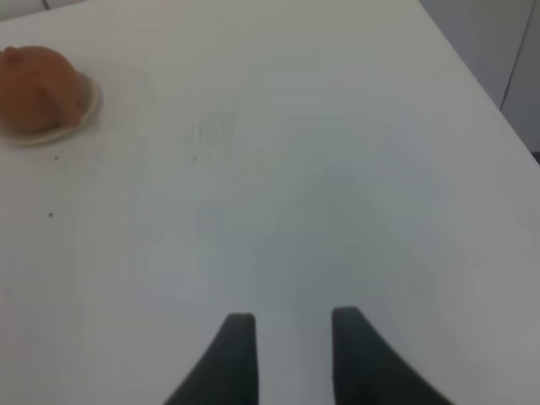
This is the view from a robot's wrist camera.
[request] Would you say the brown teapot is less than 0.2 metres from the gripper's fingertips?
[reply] No
